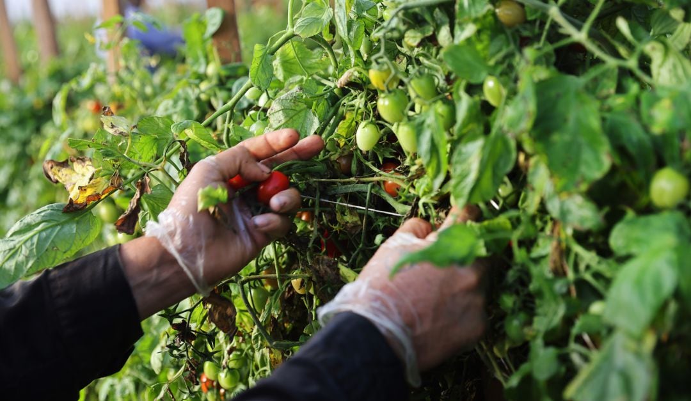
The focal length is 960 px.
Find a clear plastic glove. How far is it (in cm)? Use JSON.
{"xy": [238, 227], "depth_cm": 79.6}
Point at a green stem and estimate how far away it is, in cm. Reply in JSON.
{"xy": [248, 83], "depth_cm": 86.5}
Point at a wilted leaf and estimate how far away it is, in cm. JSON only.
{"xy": [80, 181], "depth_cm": 85.8}
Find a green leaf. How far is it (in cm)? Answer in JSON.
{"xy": [569, 133], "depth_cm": 60.3}
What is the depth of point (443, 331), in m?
0.678
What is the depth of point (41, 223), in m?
0.848
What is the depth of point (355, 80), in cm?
79.3
